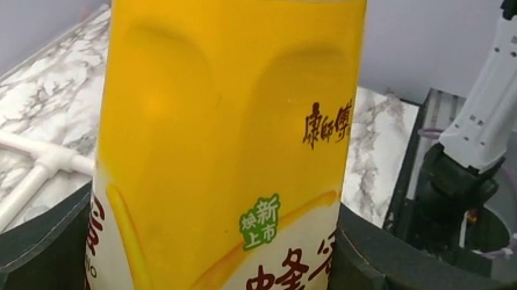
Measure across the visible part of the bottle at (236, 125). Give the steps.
Real size ≈ 4.9 cm
Endpoints: (102, 110), (348, 138)
Size in the image = √((348 - 102)² + (138 - 110)²) = 248 px
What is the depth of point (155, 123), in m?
0.082
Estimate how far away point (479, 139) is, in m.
0.517
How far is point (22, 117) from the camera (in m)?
0.774
